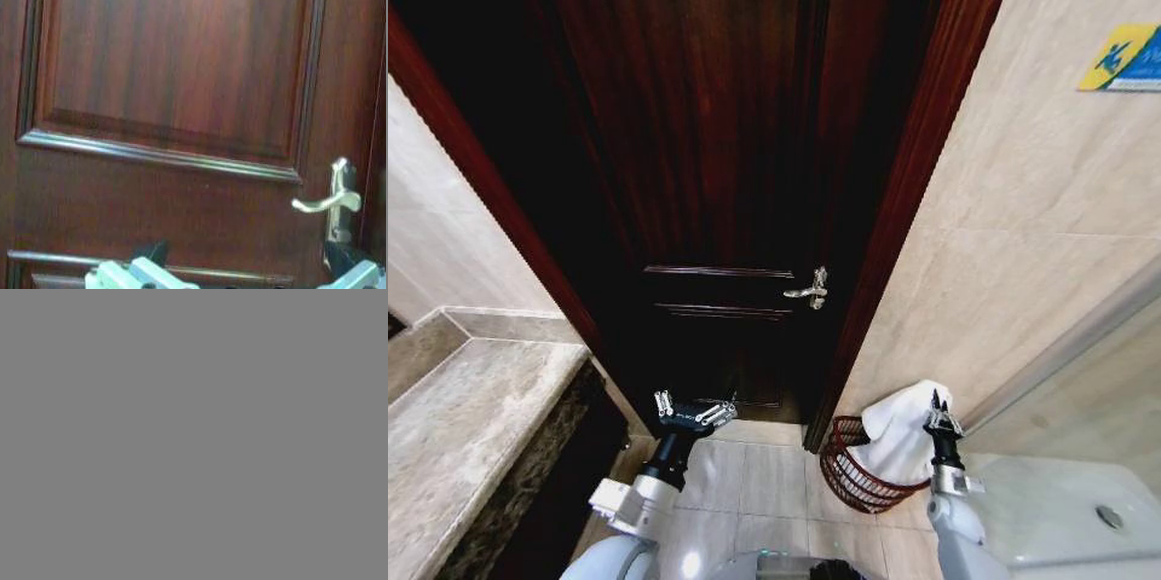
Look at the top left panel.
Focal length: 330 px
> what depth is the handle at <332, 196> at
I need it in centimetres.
51.6 cm
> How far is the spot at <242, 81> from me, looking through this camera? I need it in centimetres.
53.9 cm
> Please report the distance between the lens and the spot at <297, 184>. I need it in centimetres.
54.9 cm
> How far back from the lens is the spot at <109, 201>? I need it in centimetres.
53.8 cm
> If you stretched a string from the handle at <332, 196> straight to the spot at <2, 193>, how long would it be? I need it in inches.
20.0 in
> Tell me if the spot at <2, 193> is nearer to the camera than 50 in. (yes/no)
Yes
